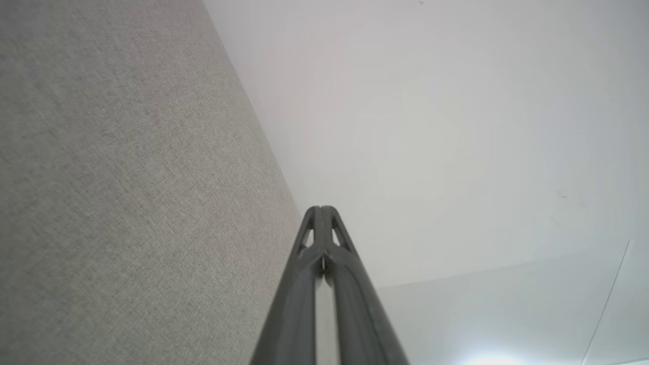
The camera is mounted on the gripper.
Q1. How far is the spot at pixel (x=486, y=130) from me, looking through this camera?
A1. 51.4cm, roughly.

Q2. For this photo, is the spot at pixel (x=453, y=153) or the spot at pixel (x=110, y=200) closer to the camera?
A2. Should be the spot at pixel (x=110, y=200).

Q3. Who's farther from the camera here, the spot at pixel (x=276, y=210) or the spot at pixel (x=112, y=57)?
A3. The spot at pixel (x=276, y=210) is farther.

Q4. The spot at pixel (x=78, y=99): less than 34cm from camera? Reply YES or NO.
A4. YES.

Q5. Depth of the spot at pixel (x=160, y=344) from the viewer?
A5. Close to 16.5cm.

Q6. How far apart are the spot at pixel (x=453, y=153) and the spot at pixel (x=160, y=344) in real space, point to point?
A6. I get 58.4cm.

